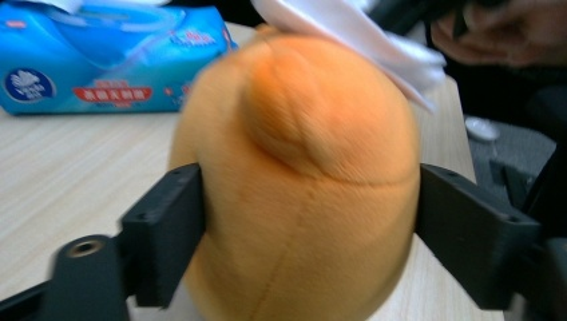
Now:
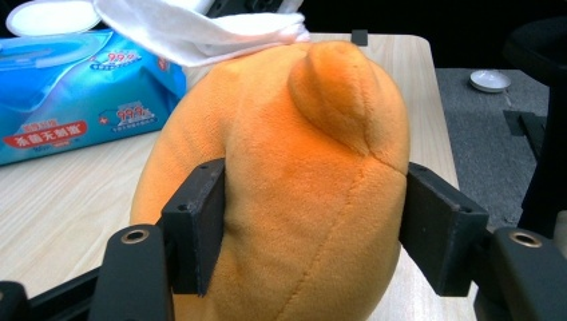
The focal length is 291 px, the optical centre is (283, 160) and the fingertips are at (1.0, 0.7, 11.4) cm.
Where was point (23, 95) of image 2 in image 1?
[106, 53]
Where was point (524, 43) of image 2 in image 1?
[548, 100]
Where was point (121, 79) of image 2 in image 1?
[196, 58]
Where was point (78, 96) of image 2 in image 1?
[154, 65]
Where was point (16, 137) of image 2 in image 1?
[85, 89]
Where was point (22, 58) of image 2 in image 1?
[105, 18]
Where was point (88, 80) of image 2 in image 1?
[168, 53]
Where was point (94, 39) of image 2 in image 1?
[169, 16]
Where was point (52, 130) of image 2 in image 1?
[120, 90]
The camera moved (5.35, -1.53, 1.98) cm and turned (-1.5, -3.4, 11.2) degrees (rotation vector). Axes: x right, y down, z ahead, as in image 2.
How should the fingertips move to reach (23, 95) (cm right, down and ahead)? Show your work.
Same point in image 1: (106, 53)
Lens distortion: small
Corrected for the turn = (106, 53) rotated by (1.5, 3.4, -11.2) degrees = (110, 82)
Disparity in x = 110 - 23 = 87 px
Pixels from centre = 110 - 283 = -173 px
Depth = (focal length * move right - pixels from centre * move ahead) / disparity = (291 * 5.35 - (-173) * 1.98) / 87 = (1556.85 - (-342.54)) / 87 = 1899.39 / 87 = 21.8 cm
Right of the camera: about -19.7 cm
Down from the camera: about -4.9 cm
Offset = (right, down, depth) - fingertips = (-19.7, -4.9, 21.8) - (1.0, 0.7, 11.4) = (-20.7, -5.6, 10.4) cm
Between the fingers? no
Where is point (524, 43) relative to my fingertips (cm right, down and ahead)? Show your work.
Same point in image 1: (548, 100)
Lens distortion: small
Corrected for the turn = (548, 100) rotated by (1.5, 3.4, -11.2) degrees = (565, 33)
Disparity in x = 565 - 524 = 41 px
Pixels from centre = 565 - 283 = 282 px
Depth = (focal length * move right - pixels from centre * move ahead) / disparity = (291 * 5.35 - 282 * 1.98) / 41 = (1556.85 - 558.36) / 41 = 998.49 / 41 = 24.4 cm
Right of the camera: about 20.4 cm
Down from the camera: about -9.9 cm
Offset = (right, down, depth) - fingertips = (20.4, -9.9, 24.4) - (1.0, 0.7, 11.4) = (19.4, -10.6, 13.0) cm
Between the fingers? no
